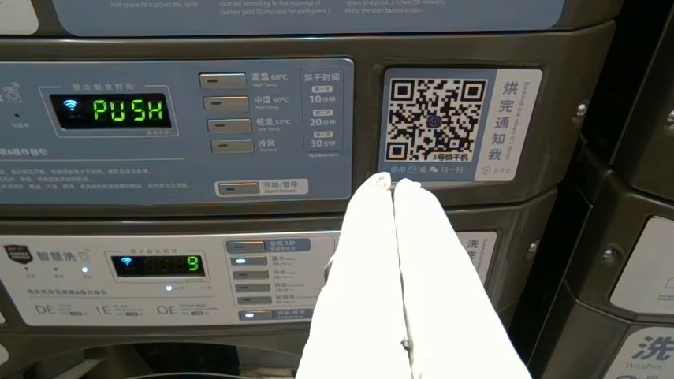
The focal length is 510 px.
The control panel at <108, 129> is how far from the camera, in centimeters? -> 33.2 centimeters
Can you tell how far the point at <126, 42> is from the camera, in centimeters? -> 30.0 centimeters
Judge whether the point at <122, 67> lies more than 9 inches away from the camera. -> yes
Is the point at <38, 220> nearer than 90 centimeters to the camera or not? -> yes
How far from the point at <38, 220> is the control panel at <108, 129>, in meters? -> 0.106 meters
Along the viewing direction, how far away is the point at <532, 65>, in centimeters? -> 32.5 centimeters
